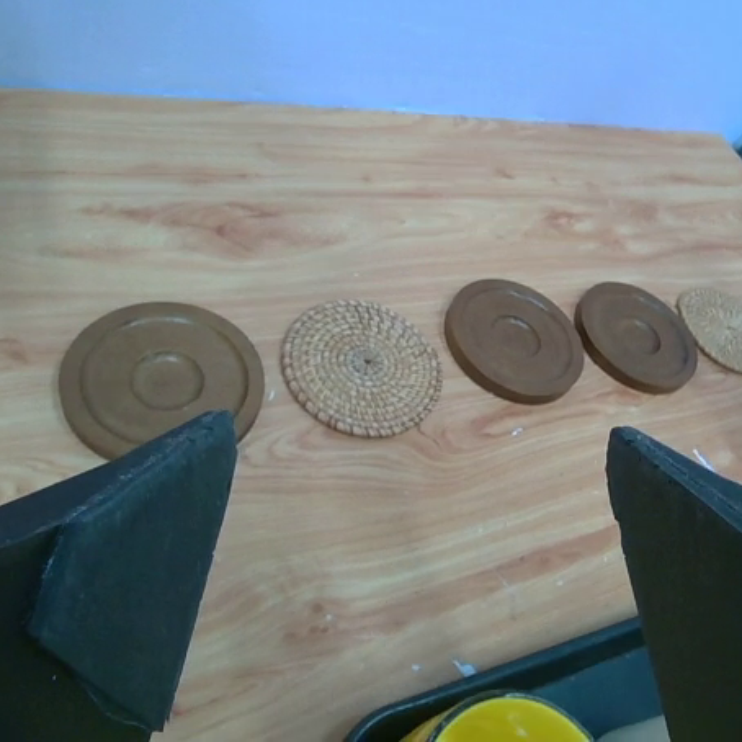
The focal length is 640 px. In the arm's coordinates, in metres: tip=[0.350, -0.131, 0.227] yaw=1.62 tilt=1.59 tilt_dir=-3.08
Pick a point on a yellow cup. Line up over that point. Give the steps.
Yellow cup: pixel (494, 716)
Going straight down, the gripper lands at: (284, 670)
Offset right in the image ≈ 0.075 m
Offset up in the image ≈ -0.028 m
Image right, in the arm's axes = (cos(yaw), sin(yaw)) = (cos(1.62), sin(1.62)) = (-0.049, 0.999)
Image up, in the arm's axes = (-sin(yaw), cos(yaw)) = (-0.999, -0.049)
Move = offset right · image right + offset up · image up = 0.075 · (-0.049, 0.999) + (-0.028) · (-0.999, -0.049) = (0.024, 0.076) m
Target = tip + move = (0.350, -0.131) + (0.024, 0.076) = (0.374, -0.055) m
Distance to move = √(0.024² + 0.076²) = 0.080 m
Lined up to begin with (within 0.02 m)? 0.080 ≥ 0.02, so no
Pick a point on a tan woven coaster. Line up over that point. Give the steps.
Tan woven coaster: pixel (358, 366)
Going straight down, the gripper lands at: (284, 670)
Offset right in the image ≈ 0.016 m
Offset up in the image ≈ 0.183 m
Image right, in the arm's axes = (cos(yaw), sin(yaw)) = (cos(1.62), sin(1.62)) = (-0.049, 0.999)
Image up, in the arm's axes = (-sin(yaw), cos(yaw)) = (-0.999, -0.049)
Move = offset right · image right + offset up · image up = 0.016 · (-0.049, 0.999) + 0.183 · (-0.999, -0.049) = (-0.184, 0.007) m
Target = tip + move = (0.350, -0.131) + (-0.184, 0.007) = (0.166, -0.124) m
Distance to move = √((-0.184)² + 0.007²) = 0.184 m
Lined up to begin with (within 0.02 m)? 0.184 ≥ 0.02, so no
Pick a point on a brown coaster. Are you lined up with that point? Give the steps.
Brown coaster: pixel (156, 365)
Going straight down, the gripper lands at: (284, 670)
Offset right in the image ≈ -0.102 m
Offset up in the image ≈ 0.149 m
Image right, in the arm's axes = (cos(yaw), sin(yaw)) = (cos(1.62), sin(1.62)) = (-0.049, 0.999)
Image up, in the arm's axes = (-sin(yaw), cos(yaw)) = (-0.999, -0.049)
Move = offset right · image right + offset up · image up = -0.102 · (-0.049, 0.999) + 0.149 · (-0.999, -0.049) = (-0.144, -0.109) m
Target = tip + move = (0.350, -0.131) + (-0.144, -0.109) = (0.206, -0.240) m
Distance to move = √((-0.144)² + (-0.109)²) = 0.181 m
Lined up (within 0.02 m)? 0.181 ≥ 0.02, so no
